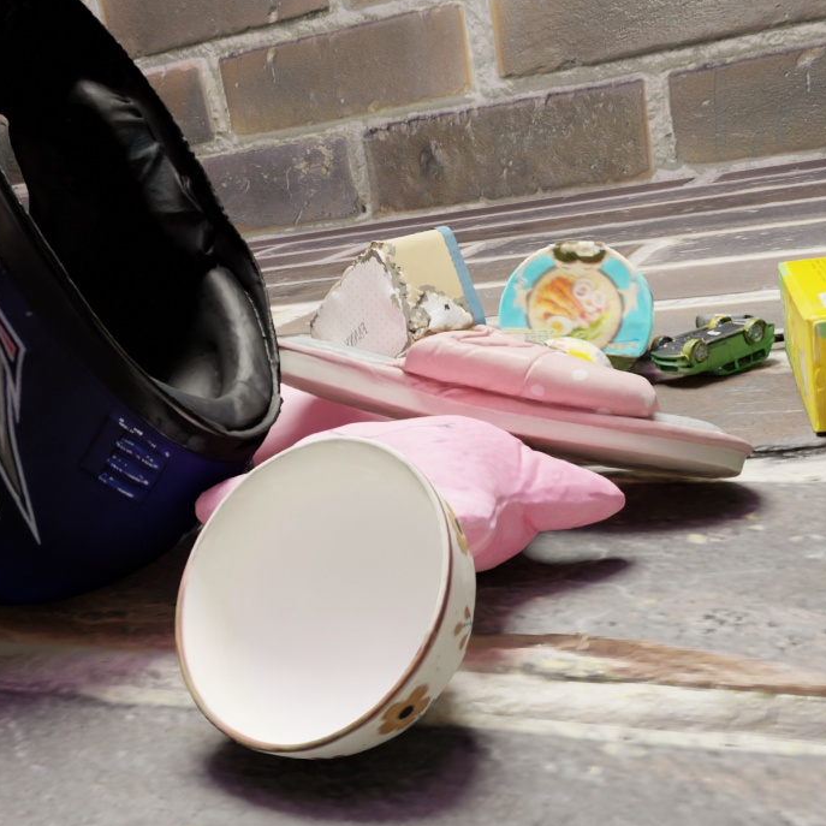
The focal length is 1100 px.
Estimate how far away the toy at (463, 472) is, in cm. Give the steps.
Edge pixels: (197, 515), (624, 498)
True span ≈ 20.6 cm
Span in the image = √((624 - 197)² + (515 - 498)²) = 427 px
Distance = focal length × true span / span in the image = 1100 × 20.6 / 427 = 53.1 cm
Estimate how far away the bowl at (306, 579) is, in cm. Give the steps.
Edge pixels: (324, 436), (324, 758)
True span ≈ 11.7 cm
Span in the image = 758 - 436 = 322 px
Distance = focal length × true span / span in the image = 1100 × 11.7 / 322 = 40.0 cm
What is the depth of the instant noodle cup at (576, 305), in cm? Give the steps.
Edge pixels: (509, 277), (653, 326)
True span ≈ 11.7 cm
Span in the image = √((653 - 509)² + (326 - 277)²) = 152 px
Distance = focal length × true span / span in the image = 1100 × 11.7 / 152 = 84.7 cm
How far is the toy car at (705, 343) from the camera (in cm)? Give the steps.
Edge pixels: (651, 347), (773, 343)
True span ≈ 8.6 cm
Span in the image = √((773 - 651)² + (347 - 343)²) = 122 px
Distance = focal length × true span / span in the image = 1100 × 8.6 / 122 = 77.5 cm
